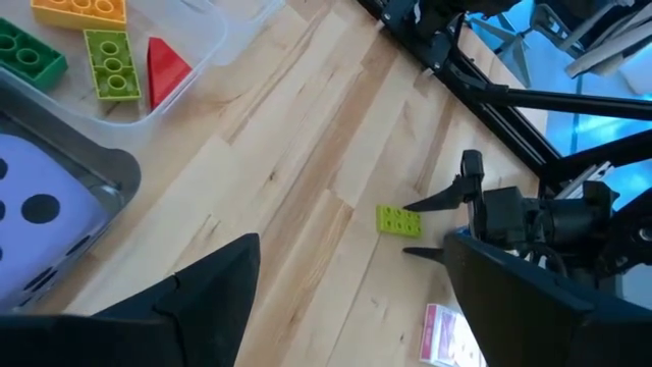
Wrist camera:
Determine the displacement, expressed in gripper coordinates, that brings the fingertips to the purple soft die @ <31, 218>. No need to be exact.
Go 7 in to the left, 1 in down and 3 in forward.

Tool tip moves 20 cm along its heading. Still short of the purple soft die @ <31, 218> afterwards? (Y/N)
N.

